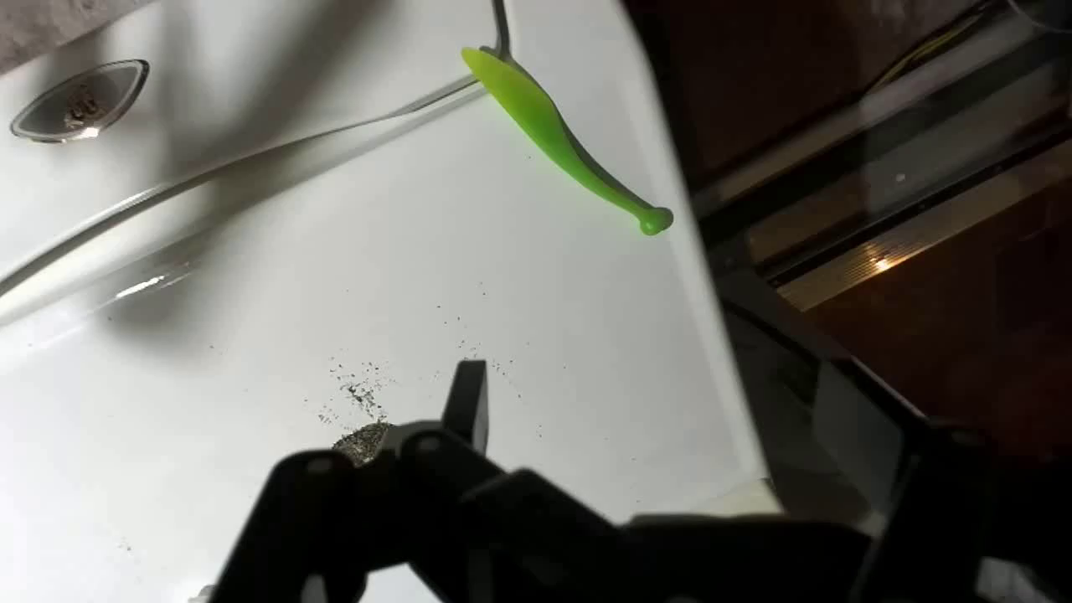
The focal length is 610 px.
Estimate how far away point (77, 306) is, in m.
0.395
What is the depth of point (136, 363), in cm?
41.8
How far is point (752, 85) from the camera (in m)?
1.170
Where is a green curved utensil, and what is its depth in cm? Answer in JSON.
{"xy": [507, 82], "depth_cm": 38.4}
